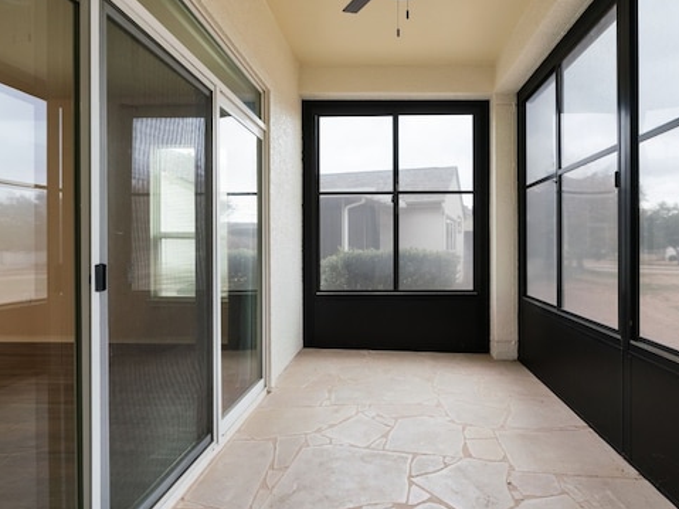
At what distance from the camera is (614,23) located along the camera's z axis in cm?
247

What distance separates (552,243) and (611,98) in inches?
51.6

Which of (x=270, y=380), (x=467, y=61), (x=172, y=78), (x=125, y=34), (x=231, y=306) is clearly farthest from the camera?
(x=467, y=61)

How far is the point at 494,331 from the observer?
440cm

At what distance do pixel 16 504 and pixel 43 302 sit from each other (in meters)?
0.60

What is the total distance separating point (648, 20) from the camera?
7.01 feet

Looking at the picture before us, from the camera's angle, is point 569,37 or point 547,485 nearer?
point 547,485

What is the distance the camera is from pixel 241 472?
237cm

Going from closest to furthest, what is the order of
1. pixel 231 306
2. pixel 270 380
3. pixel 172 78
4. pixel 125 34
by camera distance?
pixel 125 34
pixel 172 78
pixel 231 306
pixel 270 380

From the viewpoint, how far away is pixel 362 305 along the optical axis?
4773 mm

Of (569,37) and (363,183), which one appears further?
(363,183)

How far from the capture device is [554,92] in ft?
11.0

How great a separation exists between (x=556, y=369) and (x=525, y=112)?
2527mm

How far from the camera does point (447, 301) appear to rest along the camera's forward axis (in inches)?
182

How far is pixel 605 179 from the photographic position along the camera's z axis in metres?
2.59

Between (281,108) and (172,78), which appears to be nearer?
(172,78)

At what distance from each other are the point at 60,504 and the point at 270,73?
3027 mm

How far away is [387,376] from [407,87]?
9.69 ft

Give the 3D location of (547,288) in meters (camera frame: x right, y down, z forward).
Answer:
(1.86, 0.30, 3.59)

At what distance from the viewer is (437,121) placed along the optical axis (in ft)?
15.2

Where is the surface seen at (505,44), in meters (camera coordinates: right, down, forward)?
(1.58, -2.00, 3.83)

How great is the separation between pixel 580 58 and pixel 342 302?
3246 mm

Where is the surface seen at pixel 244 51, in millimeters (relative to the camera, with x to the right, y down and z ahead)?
(-623, -1360, 2876)
